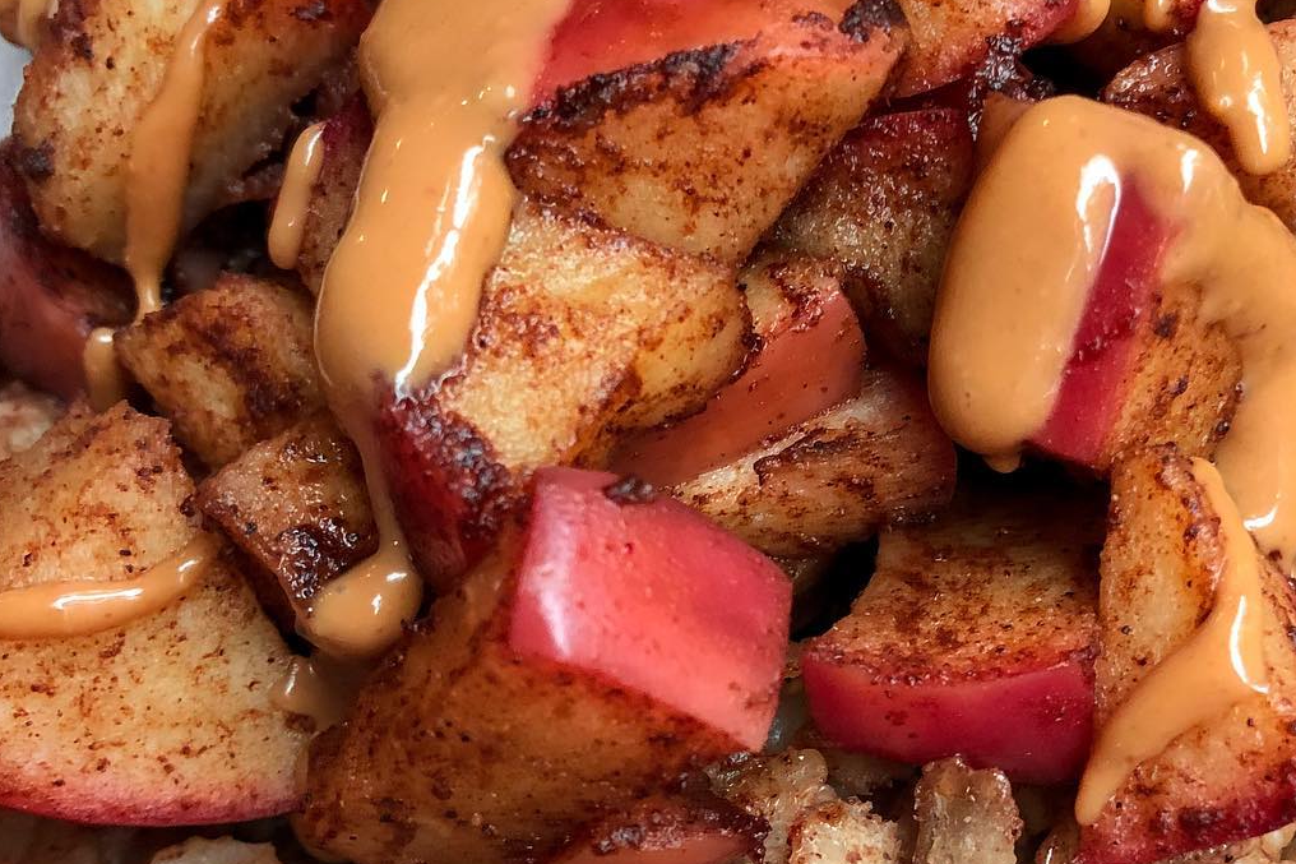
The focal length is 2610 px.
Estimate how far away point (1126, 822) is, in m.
0.17
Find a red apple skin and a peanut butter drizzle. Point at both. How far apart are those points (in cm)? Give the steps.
Red apple skin: pixel (652, 603), depth ≈ 16.0 cm
Peanut butter drizzle: pixel (457, 104), depth ≈ 16.6 cm
Offset across the image ≈ 3.4 cm
Depth offset = 16.6 - 16.0 = 0.6 cm
Straight-line distance = sqrt(offset across the image^2 + depth offset^2) = sqrt(3.4^2 + 0.6^2) = 3.5 cm
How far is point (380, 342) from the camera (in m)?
0.16
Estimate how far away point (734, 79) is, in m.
0.17
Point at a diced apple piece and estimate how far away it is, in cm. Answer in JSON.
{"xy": [551, 687], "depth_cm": 15.8}
